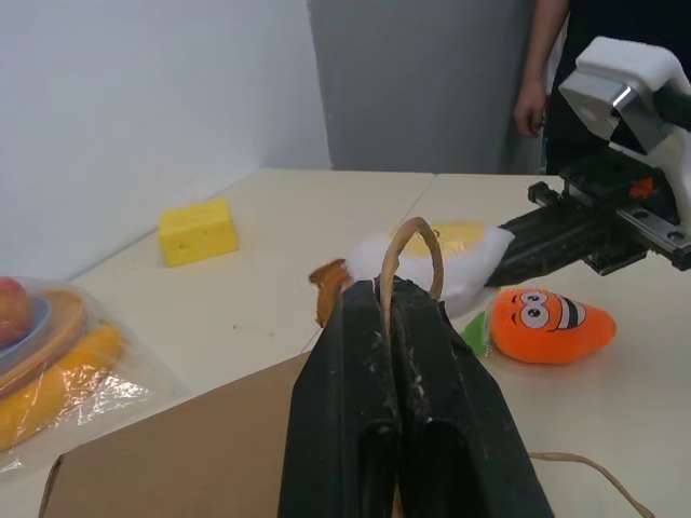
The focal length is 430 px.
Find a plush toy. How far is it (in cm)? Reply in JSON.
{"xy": [538, 326], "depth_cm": 33.2}
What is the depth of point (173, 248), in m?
0.57
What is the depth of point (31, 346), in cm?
38.0
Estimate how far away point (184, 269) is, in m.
0.56
